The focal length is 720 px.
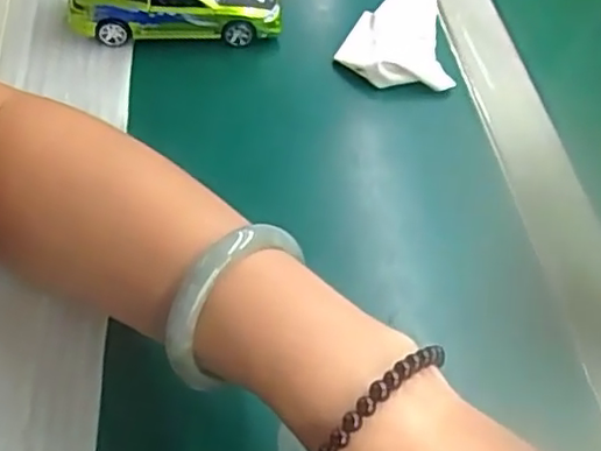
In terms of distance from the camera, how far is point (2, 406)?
0.32 metres

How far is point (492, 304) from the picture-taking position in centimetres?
53.7

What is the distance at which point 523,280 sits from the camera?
516mm

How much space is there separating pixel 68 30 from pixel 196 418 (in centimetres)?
26.1

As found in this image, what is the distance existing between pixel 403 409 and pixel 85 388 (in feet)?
0.51

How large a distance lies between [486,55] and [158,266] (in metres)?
0.30

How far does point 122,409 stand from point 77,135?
0.385 ft

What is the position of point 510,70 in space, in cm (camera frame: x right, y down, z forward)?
(13.7, -10.3, 46.5)

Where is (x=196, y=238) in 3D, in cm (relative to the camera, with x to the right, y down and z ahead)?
(-3.9, 0.4, 26.8)

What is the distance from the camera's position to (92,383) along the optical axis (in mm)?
316

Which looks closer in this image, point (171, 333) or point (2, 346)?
point (171, 333)

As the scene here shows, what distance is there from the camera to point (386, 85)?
1.421 feet

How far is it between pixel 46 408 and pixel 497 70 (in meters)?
0.34

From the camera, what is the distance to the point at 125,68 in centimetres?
43.6

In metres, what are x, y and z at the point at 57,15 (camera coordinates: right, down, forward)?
(-0.157, -0.136, 0.453)

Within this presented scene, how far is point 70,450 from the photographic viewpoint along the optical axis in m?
0.31

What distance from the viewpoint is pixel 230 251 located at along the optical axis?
0.859ft

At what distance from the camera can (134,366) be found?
0.32 m

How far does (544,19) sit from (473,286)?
0.24 m
